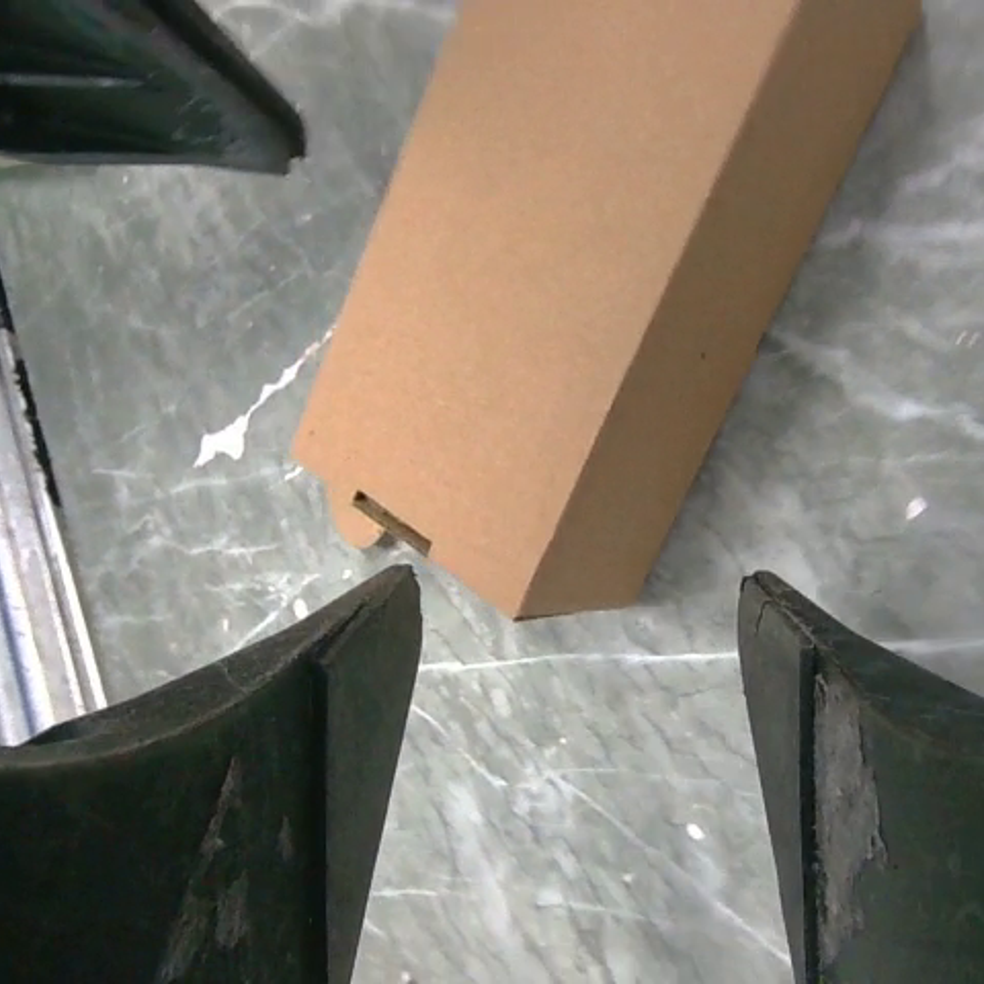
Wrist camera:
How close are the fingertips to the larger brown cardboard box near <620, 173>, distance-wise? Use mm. Approximately 94mm
